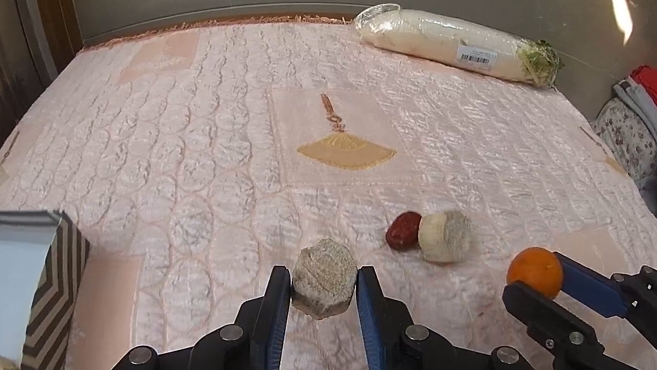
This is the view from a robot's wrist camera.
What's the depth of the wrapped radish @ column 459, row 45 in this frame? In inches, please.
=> Approximately 12.6 inches.
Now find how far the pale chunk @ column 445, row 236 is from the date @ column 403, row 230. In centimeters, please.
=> Approximately 2.5 centimeters.
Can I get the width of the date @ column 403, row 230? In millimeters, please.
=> Approximately 18 millimeters.
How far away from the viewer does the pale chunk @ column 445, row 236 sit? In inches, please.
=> Approximately 6.2 inches.
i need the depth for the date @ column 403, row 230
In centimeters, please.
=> Approximately 17.2 centimeters.
